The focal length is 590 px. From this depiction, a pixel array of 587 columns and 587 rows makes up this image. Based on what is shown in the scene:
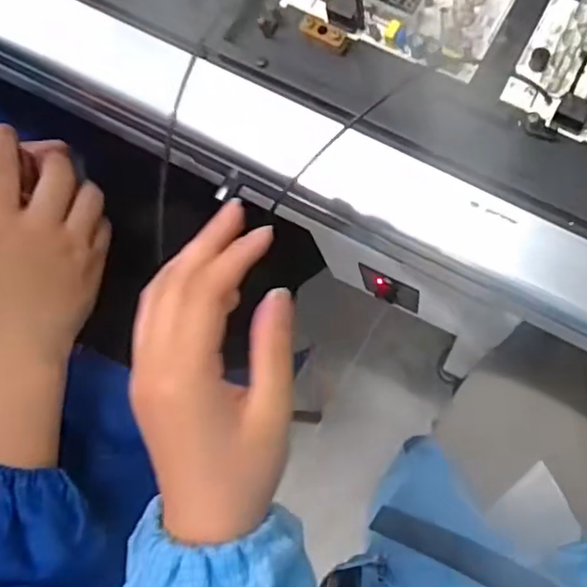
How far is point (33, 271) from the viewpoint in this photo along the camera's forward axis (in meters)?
0.438

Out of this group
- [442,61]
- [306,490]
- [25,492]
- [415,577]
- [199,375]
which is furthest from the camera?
[306,490]

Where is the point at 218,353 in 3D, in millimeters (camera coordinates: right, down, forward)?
(-29, 26, 270)

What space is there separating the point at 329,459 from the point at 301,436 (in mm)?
67

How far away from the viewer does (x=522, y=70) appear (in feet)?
1.161

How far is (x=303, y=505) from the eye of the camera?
106.2cm

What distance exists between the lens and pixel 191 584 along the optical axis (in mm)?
275

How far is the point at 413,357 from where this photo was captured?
3.588ft

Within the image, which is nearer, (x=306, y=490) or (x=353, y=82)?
(x=353, y=82)

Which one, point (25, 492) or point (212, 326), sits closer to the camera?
point (212, 326)

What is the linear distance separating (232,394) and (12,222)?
242 mm

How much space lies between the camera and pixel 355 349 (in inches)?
43.75

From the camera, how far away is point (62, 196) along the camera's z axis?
0.458m

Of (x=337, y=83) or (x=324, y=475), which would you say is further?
(x=324, y=475)

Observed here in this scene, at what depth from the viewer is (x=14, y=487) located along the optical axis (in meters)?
0.411

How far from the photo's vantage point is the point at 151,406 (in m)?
0.275

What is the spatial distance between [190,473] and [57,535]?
176 millimetres

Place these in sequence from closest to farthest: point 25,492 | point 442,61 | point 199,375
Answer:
point 199,375, point 442,61, point 25,492

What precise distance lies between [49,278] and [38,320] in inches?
1.11

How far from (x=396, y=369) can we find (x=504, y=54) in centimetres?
81.1

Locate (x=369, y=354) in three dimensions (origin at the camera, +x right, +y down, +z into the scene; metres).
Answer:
(0.153, 0.115, 1.111)

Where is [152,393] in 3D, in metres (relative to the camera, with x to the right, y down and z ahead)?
(-0.056, 0.042, 0.273)

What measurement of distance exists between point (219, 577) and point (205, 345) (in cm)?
10.2
